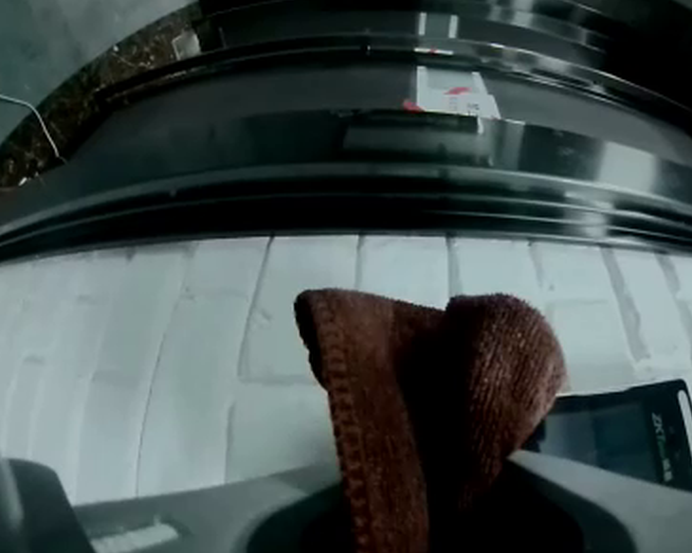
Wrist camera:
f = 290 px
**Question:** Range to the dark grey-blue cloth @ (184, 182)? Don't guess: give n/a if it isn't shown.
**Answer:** n/a

**Question:** Looking at this photo, what's the depth of the spot at (258, 430)?
**Answer:** 0.146 m.

**Question:** What's the z-distance of the spot at (397, 358) from the camera?
**Answer:** 0.087 m.

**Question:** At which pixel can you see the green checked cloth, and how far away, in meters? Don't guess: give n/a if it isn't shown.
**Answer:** n/a

